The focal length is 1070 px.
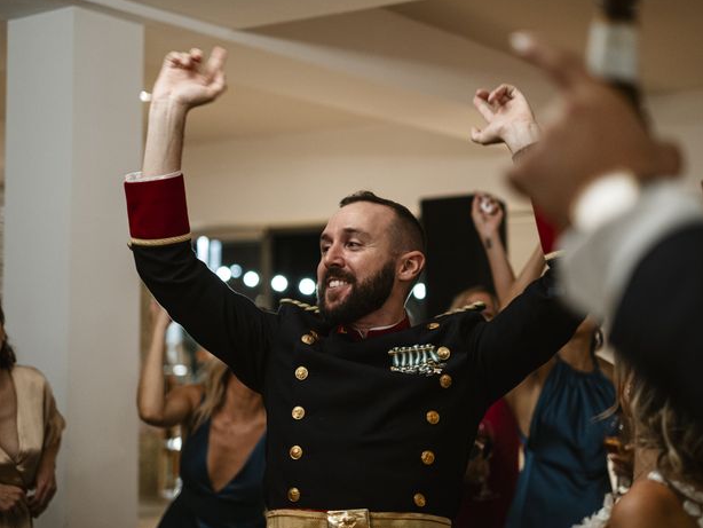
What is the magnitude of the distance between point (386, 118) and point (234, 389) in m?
2.93

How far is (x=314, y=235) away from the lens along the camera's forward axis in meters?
8.97

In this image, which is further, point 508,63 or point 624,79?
point 508,63

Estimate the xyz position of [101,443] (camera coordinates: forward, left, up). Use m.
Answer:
(3.94, 0.92, -0.66)

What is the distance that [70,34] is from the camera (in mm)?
3977

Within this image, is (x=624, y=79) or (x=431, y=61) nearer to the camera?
(x=624, y=79)

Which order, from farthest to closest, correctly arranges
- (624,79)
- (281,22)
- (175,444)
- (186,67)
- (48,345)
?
1. (175,444)
2. (281,22)
3. (48,345)
4. (186,67)
5. (624,79)

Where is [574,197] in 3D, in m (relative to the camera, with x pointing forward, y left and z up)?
(0.90, -0.19, 0.06)

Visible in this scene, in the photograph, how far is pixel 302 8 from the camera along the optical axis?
4.30 metres

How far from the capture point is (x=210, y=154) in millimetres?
8789

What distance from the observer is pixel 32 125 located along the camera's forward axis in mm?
4040

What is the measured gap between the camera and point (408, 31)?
18.1ft

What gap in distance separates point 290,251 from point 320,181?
986 millimetres

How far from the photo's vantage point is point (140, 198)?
1939 mm

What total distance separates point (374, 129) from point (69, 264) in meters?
4.59

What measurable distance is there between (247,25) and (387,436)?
288cm

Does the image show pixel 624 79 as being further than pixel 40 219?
No

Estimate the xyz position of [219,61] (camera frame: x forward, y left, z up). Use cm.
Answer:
(194, 24, 37)

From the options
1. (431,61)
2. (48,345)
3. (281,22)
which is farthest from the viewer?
(431,61)

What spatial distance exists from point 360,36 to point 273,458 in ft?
11.2

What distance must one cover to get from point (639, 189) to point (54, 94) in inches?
135

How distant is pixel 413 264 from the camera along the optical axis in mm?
2409

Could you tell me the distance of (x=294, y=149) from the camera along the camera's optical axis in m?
8.45
